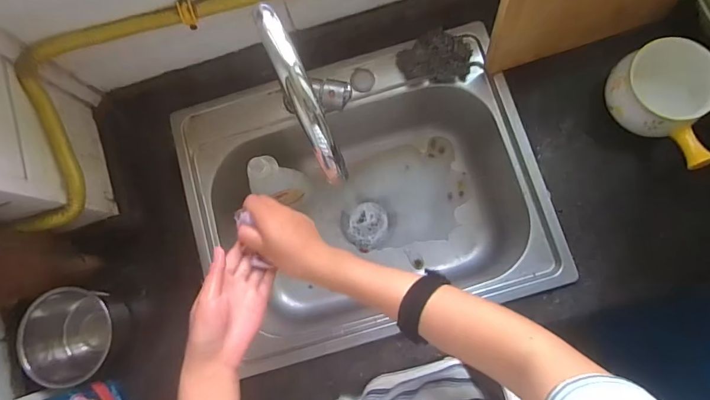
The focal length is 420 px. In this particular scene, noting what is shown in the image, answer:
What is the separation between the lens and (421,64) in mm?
662

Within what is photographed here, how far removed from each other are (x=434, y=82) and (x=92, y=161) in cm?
53.3

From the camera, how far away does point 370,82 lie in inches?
27.50

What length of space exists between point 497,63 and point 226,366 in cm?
56.3

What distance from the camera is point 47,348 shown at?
0.646m

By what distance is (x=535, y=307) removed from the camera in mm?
632

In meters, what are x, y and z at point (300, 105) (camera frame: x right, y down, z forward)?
(-0.045, -0.078, 0.351)

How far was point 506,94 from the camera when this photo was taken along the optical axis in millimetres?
675

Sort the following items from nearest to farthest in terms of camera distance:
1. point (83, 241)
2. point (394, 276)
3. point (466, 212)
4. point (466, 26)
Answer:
1. point (394, 276)
2. point (83, 241)
3. point (466, 26)
4. point (466, 212)

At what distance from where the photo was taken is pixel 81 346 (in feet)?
2.149

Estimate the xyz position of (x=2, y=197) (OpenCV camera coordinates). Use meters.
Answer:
(-0.379, -0.003, 0.457)

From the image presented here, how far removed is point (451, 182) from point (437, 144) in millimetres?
82

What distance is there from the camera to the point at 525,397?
33.9 cm

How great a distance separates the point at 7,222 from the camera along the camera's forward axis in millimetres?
488

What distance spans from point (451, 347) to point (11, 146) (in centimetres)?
51.4

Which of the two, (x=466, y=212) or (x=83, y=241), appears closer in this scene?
(x=83, y=241)

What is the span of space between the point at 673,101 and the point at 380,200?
510 millimetres

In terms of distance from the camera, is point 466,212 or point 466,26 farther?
point 466,212

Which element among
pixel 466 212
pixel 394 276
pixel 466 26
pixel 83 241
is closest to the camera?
pixel 394 276

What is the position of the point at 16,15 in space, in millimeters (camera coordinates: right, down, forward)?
(-384, -209, 481)

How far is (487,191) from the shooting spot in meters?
0.787

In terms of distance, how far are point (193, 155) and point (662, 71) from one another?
761 mm

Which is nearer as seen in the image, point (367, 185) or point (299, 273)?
point (299, 273)
